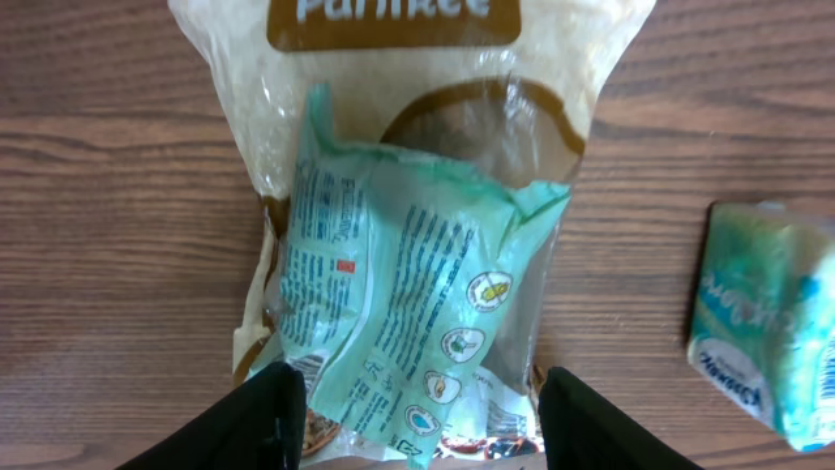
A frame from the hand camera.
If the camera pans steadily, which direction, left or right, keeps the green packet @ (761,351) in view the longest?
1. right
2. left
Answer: 1. right
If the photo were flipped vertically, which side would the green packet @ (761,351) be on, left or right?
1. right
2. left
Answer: 1. right
